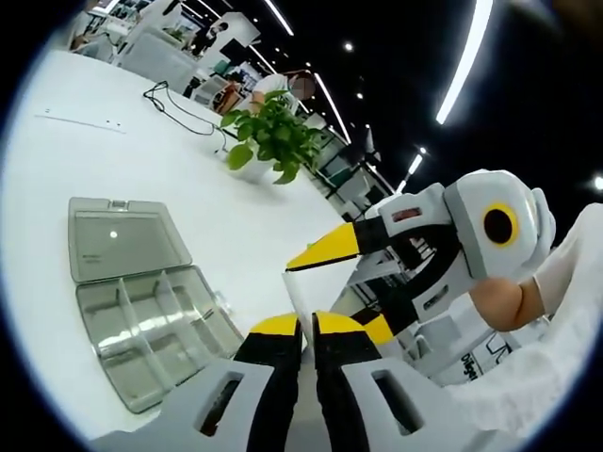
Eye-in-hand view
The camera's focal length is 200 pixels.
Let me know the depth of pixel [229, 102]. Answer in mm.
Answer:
3493 mm
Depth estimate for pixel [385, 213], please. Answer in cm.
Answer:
12.6 cm
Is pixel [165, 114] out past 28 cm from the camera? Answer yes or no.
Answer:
Yes
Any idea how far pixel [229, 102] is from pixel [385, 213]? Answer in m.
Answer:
4.624 m
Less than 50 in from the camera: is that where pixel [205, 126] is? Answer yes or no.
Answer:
Yes
